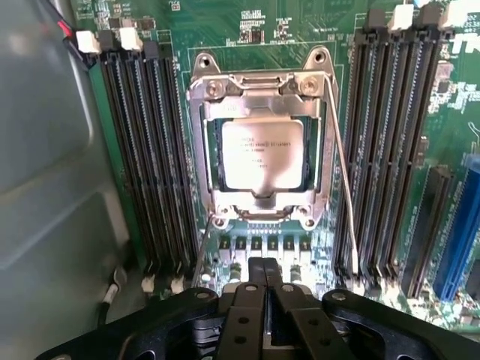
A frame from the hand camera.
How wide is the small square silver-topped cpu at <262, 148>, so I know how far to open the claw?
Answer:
Around 4.3 cm, I'd say.
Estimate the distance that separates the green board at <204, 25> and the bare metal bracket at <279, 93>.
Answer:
Best guess: 4.8 cm.
